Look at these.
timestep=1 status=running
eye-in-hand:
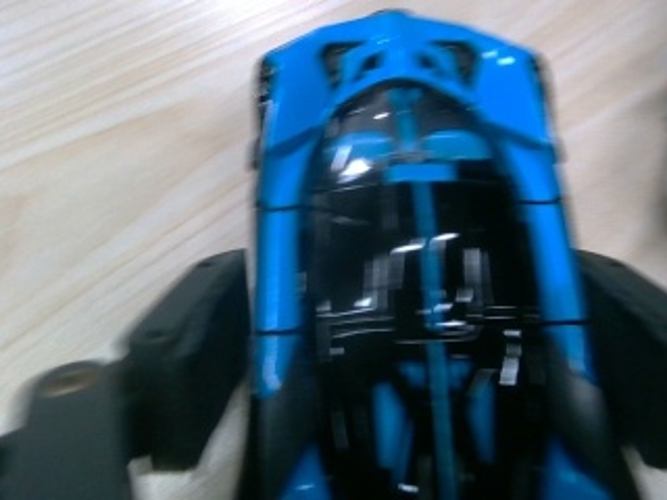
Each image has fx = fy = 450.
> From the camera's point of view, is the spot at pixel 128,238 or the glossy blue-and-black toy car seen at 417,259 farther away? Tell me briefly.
The spot at pixel 128,238 is further.
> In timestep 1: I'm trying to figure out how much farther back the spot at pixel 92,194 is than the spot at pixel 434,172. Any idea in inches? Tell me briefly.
The spot at pixel 92,194 is farther by 1.7 inches.
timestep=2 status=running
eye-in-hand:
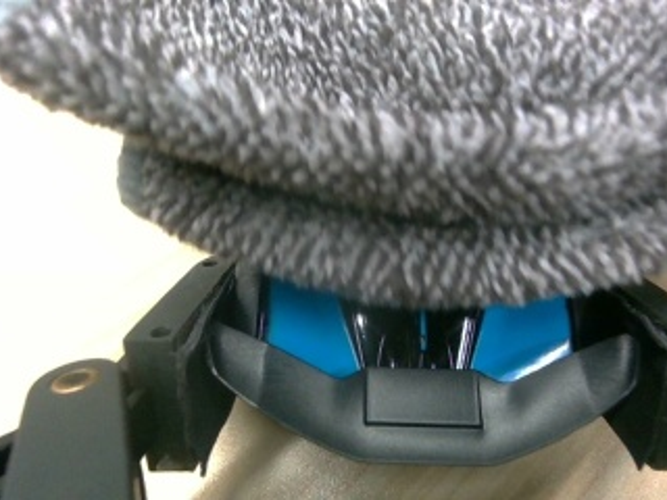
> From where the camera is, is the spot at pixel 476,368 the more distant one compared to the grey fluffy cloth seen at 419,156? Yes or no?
Yes.
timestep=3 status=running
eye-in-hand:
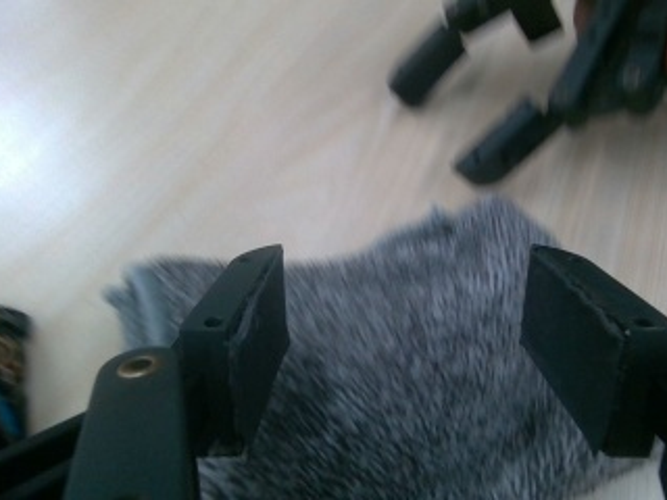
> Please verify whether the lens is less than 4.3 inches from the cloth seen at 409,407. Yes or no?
No.
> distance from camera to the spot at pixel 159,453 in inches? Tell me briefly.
The depth is 2.0 inches.
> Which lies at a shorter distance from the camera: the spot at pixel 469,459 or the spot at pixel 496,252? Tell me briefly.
The spot at pixel 469,459, I think.
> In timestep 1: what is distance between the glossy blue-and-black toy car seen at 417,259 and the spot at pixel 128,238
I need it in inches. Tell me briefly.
approx 3.1 inches
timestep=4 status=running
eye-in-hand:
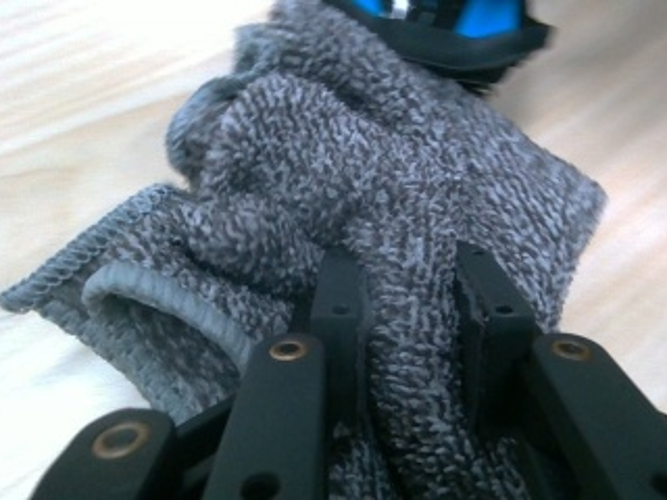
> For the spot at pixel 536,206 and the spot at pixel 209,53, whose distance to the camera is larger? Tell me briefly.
It would be the spot at pixel 209,53.
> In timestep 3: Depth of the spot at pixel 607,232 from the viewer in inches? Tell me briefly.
Around 7.6 inches.
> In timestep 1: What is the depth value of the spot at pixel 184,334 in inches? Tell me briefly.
It's roughly 2.6 inches from the lens.
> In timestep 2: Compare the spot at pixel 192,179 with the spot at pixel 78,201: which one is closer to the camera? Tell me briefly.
I'd say the spot at pixel 192,179.
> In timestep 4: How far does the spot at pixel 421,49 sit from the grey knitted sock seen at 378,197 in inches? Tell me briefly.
Close to 1.6 inches.
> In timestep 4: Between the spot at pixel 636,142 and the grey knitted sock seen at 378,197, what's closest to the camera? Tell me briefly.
That would be the grey knitted sock seen at 378,197.
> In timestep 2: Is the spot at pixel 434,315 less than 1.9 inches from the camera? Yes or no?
No.
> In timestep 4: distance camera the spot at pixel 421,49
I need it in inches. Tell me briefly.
That's 4.1 inches.
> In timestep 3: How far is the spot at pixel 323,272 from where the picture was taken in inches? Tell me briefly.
Depth: 7.0 inches.
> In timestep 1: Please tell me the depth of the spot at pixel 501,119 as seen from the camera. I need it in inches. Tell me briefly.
Close to 3.3 inches.
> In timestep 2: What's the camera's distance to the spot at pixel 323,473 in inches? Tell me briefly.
The depth is 3.6 inches.
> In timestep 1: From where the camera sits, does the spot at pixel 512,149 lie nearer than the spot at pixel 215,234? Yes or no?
Yes.
